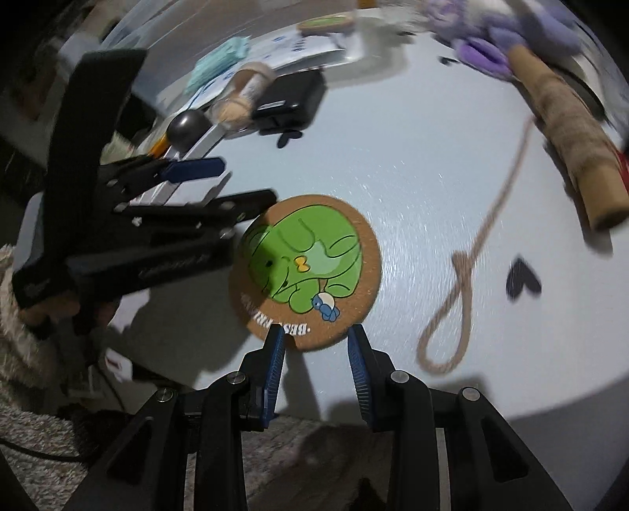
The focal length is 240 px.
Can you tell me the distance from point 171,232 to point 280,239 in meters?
0.071

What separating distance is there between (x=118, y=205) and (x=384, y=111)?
0.681 feet

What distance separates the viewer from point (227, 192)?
198 mm

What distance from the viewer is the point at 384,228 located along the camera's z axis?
0.143m

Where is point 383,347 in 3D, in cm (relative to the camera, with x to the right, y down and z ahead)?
(3.6, 4.2, 12.4)

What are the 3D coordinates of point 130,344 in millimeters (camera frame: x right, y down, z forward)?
(-198, 79, 194)

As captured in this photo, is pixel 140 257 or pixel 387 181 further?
pixel 387 181

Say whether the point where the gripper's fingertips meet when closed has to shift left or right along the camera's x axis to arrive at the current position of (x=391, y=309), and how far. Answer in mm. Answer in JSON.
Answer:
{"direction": "right", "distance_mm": 40}

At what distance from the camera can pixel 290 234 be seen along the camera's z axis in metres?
0.153

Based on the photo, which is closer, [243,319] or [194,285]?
[243,319]

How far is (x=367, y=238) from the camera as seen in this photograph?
0.455ft

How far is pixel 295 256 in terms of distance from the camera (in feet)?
0.485

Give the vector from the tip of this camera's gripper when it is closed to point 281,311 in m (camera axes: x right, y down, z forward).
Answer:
(-0.022, -0.013, 0.012)

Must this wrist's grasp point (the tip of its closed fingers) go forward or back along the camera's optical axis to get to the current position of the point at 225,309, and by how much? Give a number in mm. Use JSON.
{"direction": "forward", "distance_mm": 34}

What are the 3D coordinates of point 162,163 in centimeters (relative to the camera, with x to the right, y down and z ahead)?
(-11.9, -8.2, 14.5)

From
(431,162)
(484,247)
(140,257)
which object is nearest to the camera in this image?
(140,257)

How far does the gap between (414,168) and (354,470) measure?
197 millimetres

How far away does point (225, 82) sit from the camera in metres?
0.260

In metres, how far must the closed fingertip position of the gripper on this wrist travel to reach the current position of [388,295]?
0.045

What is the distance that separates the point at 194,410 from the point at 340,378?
0.275ft

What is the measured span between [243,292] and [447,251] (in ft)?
0.423

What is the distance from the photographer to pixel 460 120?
146 mm

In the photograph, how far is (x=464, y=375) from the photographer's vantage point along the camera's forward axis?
0.343 ft

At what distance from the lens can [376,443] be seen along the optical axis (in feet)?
0.355

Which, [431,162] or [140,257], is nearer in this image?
[140,257]

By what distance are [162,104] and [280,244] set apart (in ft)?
1.918

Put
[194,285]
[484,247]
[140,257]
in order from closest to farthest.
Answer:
[140,257], [484,247], [194,285]
